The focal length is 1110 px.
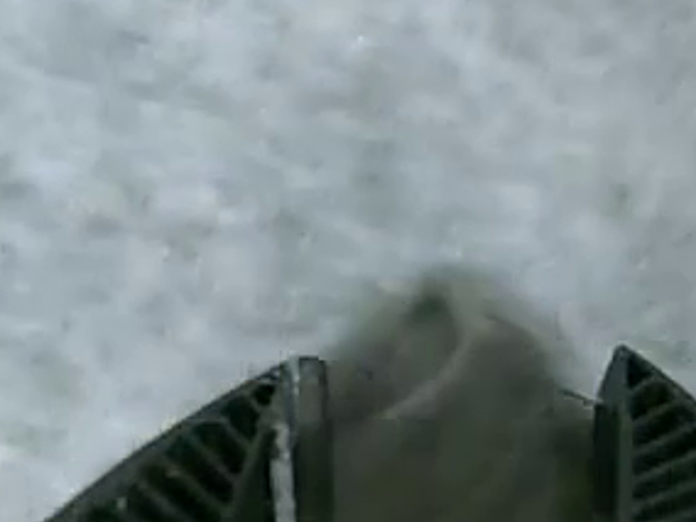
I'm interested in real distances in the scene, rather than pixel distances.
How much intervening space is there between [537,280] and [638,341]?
0.014m

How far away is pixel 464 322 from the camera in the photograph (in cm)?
12.8

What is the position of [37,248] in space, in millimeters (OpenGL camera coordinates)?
(-33, 1, -121)

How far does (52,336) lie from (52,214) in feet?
0.043

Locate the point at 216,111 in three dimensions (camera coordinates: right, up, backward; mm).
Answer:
(-15, 17, -124)

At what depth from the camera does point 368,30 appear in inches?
4.99

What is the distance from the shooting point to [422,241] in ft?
0.418

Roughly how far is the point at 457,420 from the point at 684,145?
4.3 centimetres

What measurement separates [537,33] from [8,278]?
6.6 cm

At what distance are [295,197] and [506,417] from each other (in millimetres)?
35

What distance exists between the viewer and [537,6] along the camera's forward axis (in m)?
0.130

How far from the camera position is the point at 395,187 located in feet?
0.416

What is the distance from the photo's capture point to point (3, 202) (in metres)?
0.121

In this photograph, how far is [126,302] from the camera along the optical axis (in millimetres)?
122

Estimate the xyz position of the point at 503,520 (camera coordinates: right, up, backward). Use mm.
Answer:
(17, -29, -125)

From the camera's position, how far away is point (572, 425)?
12.8 cm

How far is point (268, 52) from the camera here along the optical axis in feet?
0.409
